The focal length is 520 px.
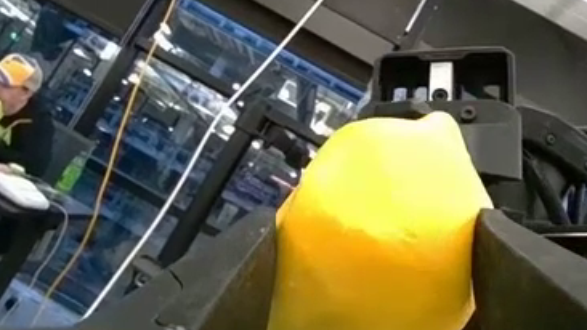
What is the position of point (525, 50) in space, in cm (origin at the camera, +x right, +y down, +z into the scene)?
(162.8, -80.5, 353.9)

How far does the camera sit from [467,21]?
3550 millimetres

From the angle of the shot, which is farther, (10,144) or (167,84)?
(167,84)

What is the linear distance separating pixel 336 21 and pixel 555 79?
1.592 meters

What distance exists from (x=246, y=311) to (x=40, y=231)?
2.675 metres

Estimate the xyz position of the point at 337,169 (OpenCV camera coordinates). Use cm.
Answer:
(0.9, 0.1, 10.7)

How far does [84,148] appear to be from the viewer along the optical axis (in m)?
2.987

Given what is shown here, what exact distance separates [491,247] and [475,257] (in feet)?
0.034

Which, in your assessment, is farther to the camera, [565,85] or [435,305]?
[565,85]

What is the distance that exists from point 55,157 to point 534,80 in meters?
3.083

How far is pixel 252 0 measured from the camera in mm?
3590

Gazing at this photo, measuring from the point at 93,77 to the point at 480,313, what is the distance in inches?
148.30

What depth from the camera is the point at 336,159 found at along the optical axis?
0.358 ft

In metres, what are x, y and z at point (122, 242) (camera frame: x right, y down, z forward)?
(-1.144, 0.521, 3.562)

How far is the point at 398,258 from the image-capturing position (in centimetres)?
9.9

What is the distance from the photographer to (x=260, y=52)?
364.2 centimetres

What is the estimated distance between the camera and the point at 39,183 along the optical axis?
264.3 cm

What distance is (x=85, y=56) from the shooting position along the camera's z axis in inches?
140.18

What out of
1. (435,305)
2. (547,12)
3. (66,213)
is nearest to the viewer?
(435,305)

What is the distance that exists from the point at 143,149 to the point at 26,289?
111.2cm

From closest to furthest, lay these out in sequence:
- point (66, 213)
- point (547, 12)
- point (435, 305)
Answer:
point (435, 305)
point (66, 213)
point (547, 12)

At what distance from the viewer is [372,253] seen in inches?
3.93
